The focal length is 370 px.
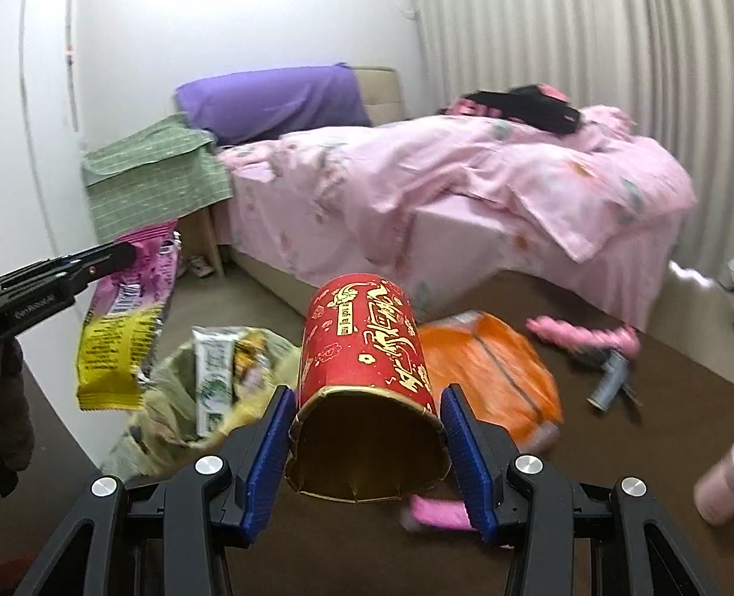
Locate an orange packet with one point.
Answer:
[492,367]

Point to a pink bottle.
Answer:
(731,481)

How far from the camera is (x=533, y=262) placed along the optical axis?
0.540m

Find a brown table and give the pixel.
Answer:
(660, 438)

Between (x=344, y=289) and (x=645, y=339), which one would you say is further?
(x=645, y=339)

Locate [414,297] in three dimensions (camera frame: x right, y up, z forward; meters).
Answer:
(0.103, 0.001, 0.798)

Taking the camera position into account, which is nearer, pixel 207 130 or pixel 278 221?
pixel 278 221

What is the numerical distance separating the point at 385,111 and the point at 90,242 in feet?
6.721

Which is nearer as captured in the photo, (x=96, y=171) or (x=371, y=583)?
(x=371, y=583)

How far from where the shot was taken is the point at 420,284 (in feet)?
2.531

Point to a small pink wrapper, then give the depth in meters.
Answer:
[435,513], 0.233 meters

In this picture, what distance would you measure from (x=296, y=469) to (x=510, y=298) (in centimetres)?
43.9

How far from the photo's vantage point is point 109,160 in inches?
49.94

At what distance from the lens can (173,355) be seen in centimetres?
45.8

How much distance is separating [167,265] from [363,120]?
7.612ft

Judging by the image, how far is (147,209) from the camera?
4.813 ft

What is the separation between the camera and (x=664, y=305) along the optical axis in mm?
1297

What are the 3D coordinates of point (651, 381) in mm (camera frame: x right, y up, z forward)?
(342, -99, 337)

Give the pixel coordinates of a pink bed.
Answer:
(486, 188)

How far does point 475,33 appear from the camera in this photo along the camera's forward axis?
2057mm

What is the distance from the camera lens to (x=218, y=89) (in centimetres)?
169.5

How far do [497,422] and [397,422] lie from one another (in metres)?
0.178
